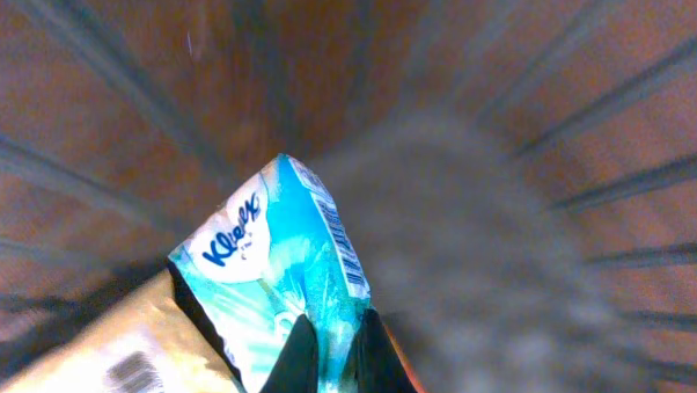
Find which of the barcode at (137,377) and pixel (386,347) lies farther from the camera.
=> The barcode at (137,377)
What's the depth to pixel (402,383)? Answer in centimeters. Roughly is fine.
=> About 6 cm
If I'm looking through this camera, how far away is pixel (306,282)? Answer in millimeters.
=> About 99 mm
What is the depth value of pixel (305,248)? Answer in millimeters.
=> About 101 mm
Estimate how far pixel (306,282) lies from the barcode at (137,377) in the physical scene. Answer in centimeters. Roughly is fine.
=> About 11 cm
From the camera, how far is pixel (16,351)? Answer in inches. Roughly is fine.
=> About 7 in
